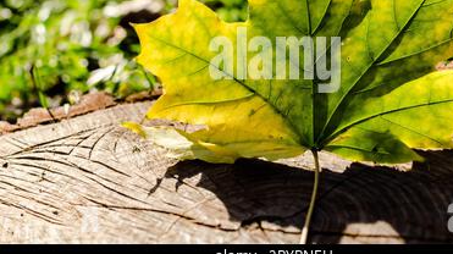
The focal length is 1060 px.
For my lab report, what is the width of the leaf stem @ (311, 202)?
It's about 0.2cm across.
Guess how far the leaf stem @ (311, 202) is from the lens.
Depth: 39.4cm.
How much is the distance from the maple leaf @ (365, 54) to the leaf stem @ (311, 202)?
About 6.3cm apart.
